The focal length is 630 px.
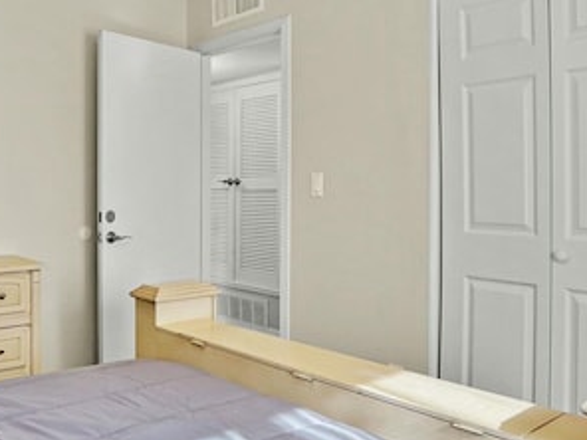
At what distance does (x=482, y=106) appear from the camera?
8.56 feet

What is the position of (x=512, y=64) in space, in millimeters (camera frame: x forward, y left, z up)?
(2518, -836, 606)

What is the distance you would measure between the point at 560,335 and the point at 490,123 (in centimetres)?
84

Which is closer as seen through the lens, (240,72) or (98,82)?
(98,82)

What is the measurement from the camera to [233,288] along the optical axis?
543 centimetres

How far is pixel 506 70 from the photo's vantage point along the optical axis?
8.31 feet

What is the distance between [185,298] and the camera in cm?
231

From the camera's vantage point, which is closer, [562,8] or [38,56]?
[562,8]

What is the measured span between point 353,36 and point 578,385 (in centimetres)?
176

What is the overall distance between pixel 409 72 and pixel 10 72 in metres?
2.07

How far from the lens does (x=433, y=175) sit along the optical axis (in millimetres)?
2756

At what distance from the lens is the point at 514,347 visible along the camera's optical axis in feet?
8.38

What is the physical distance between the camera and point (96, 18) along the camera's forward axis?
3.56m

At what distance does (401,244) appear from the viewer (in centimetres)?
287

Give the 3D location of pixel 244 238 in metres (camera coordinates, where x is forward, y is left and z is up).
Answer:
(5.32, 0.43, -0.16)

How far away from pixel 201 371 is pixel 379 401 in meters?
0.55

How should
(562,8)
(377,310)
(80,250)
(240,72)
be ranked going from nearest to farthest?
1. (562,8)
2. (377,310)
3. (80,250)
4. (240,72)

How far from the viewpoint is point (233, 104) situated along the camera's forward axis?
5.44 metres

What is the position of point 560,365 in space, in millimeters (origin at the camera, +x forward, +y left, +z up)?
(2434, -961, -528)

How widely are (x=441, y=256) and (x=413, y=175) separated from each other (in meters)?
0.37

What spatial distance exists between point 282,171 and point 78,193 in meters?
1.18

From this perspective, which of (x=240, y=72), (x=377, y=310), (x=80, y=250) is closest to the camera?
(x=377, y=310)

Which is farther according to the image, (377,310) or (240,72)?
(240,72)
